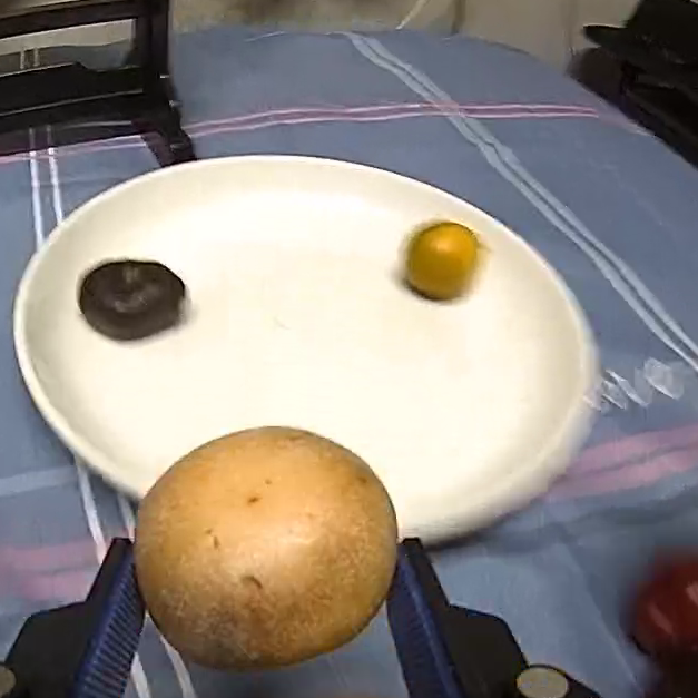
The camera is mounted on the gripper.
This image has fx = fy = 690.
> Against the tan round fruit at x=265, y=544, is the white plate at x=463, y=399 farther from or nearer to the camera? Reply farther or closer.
farther
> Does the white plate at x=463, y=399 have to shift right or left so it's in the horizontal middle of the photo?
left
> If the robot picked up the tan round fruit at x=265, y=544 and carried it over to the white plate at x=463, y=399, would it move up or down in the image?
up
